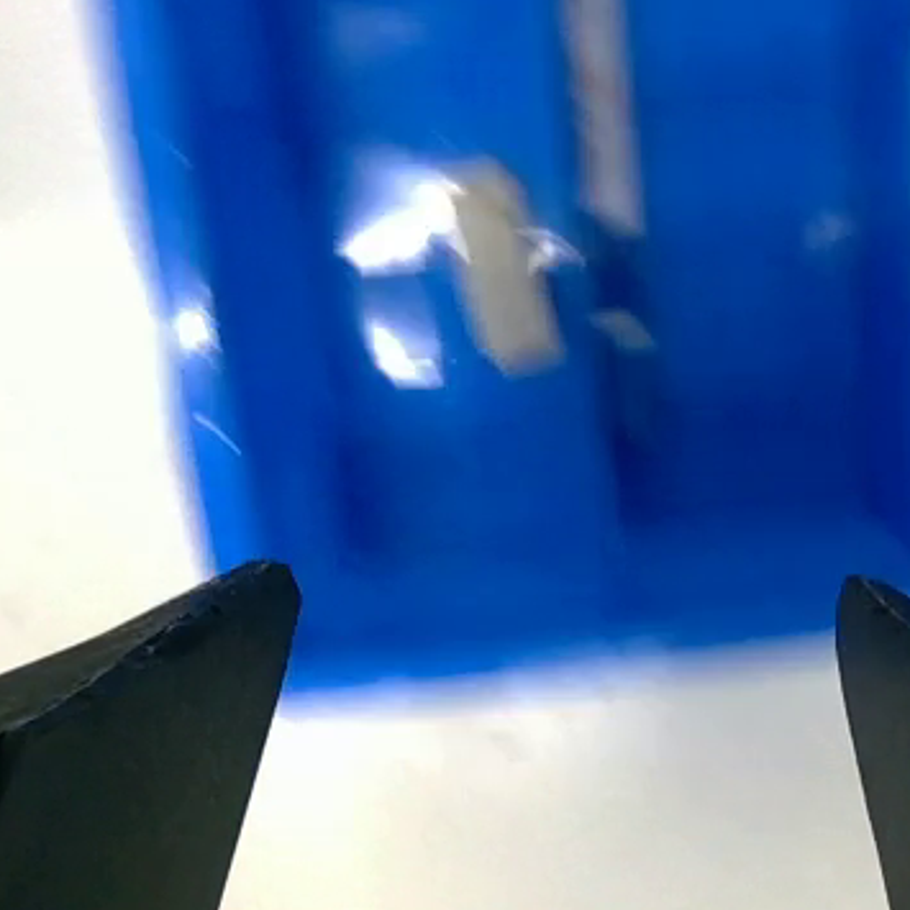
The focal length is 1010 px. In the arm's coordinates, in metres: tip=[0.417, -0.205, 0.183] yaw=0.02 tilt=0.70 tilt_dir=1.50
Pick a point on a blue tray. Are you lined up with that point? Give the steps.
Blue tray: pixel (319, 11)
Spot straight below the gripper: (545, 437)
Gap right in the picture ≈ -0.062 m
Gap up in the picture ≈ 0.119 m
Picture right, in the arm's axes = (cos(yaw), sin(yaw)) = (cos(0.02), sin(0.02)) = (1.000, 0.020)
Picture up, in the arm's axes = (-sin(yaw), cos(yaw)) = (-0.020, 1.000)
Move = gap right × picture right + gap up × picture up = -0.062 × (1.000, 0.020) + 0.119 × (-0.020, 1.000) = (-0.064, 0.118) m
New position = tip + move = (0.417, -0.205) + (-0.064, 0.118) = (0.353, -0.087) m
Length of the move = √((-0.064)² + 0.118²) = 0.134 m
Lined up (within 0.02 m)? 0.134 ≥ 0.02, so no
